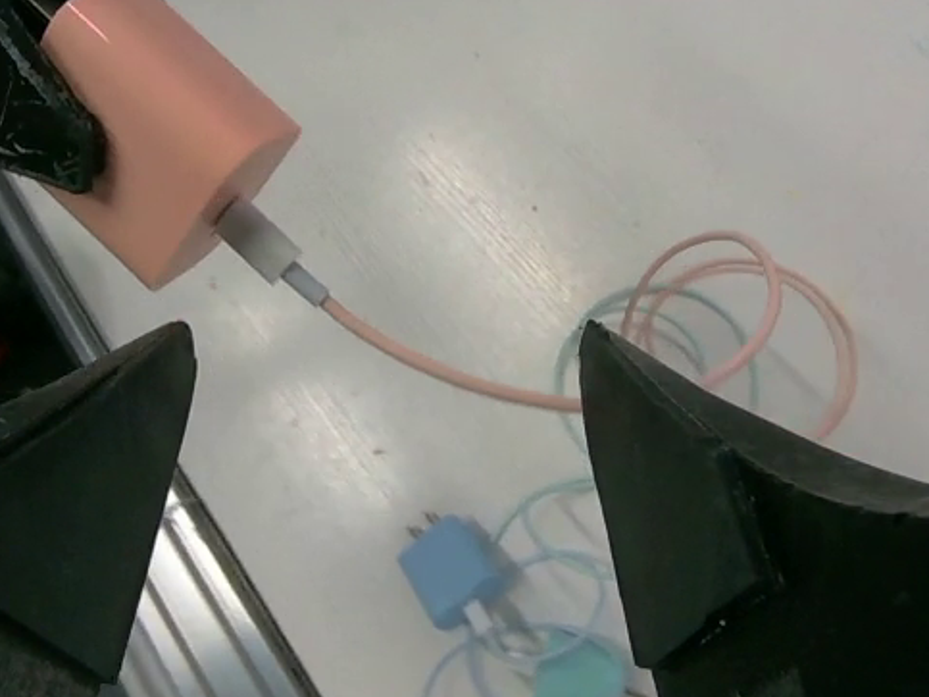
A horizontal line sweeps down the photo from the top edge. Which of the pink charger or the plug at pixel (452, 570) does it touch first?
the pink charger
A graduated filter darkens the photo progressively toward its top edge. Which of the pink charger or the plug gets darkened more?
the pink charger
Which direction, right or left as seen by the camera, moves the plug horizontally farther from the pink charger?
right
For someone standing opposite the camera and facing it, is the plug to their right or left of the pink charger?
left
